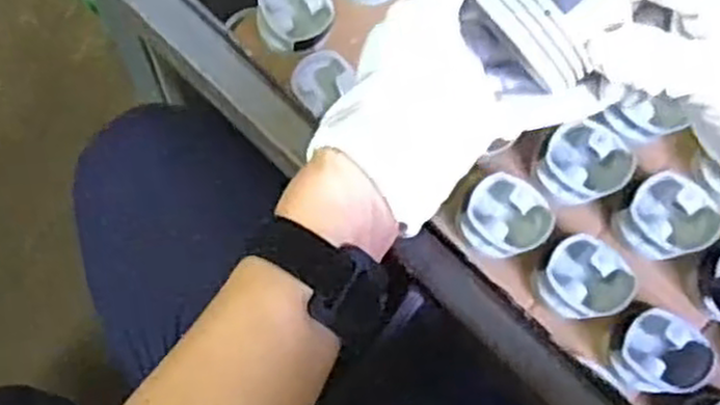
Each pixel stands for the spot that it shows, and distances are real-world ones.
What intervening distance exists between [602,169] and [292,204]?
0.534 m

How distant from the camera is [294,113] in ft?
1.280

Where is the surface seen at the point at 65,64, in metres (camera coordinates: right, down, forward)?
(-0.419, -0.198, 1.040)

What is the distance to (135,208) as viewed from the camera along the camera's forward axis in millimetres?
459

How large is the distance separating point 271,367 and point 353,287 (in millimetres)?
54

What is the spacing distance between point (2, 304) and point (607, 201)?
75.3 cm

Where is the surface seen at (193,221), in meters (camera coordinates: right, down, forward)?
(-0.106, 0.012, 0.473)

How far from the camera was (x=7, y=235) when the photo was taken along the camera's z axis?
0.990 m

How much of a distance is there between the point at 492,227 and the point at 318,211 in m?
0.452

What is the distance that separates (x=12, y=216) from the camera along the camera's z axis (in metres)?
0.993

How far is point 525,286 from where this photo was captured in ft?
2.597

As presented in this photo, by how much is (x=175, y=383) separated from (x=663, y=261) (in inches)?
23.88

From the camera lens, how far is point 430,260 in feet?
1.255

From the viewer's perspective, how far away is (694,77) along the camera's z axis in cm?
38.5

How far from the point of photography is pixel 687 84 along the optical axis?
1.262 feet

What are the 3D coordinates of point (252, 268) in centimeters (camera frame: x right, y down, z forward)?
(-4.7, 2.8, 32.4)

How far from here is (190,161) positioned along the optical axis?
0.470m
